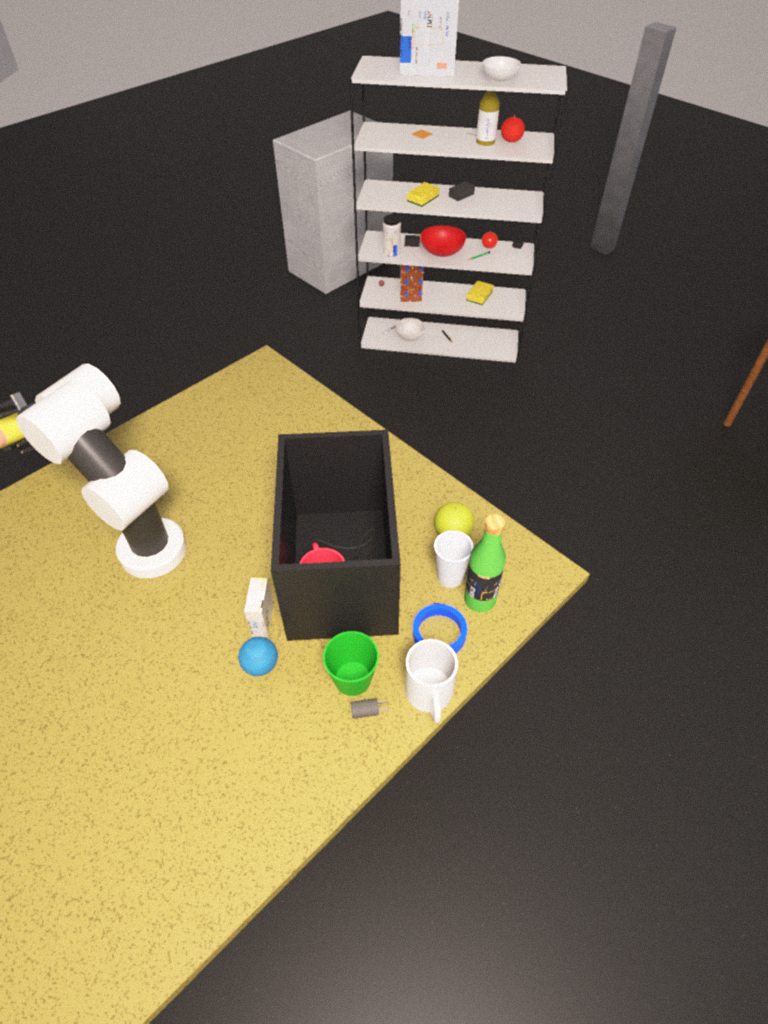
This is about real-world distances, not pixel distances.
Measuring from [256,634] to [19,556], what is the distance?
51.8cm

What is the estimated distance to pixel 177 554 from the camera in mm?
1292

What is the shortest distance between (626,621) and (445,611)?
1.017m

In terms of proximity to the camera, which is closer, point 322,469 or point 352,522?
point 322,469

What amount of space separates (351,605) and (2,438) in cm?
82.5

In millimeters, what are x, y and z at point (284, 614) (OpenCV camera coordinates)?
(-167, 172, 1136)

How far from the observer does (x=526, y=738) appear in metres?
1.798

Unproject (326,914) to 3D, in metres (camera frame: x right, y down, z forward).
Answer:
(-0.131, 0.917, 1.541)

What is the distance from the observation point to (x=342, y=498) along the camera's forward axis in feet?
4.449

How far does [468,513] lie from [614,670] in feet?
2.972

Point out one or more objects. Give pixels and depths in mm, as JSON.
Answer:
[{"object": "bottle", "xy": [486, 567], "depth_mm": 1134}]

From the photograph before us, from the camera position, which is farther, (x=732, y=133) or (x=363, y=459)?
(x=732, y=133)

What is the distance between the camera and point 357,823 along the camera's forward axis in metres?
1.664

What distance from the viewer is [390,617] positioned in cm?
116.5

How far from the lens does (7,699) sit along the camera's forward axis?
3.734 ft

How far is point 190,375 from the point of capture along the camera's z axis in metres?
2.748

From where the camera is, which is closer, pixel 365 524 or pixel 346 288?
pixel 365 524

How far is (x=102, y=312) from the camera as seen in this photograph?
3.026 m
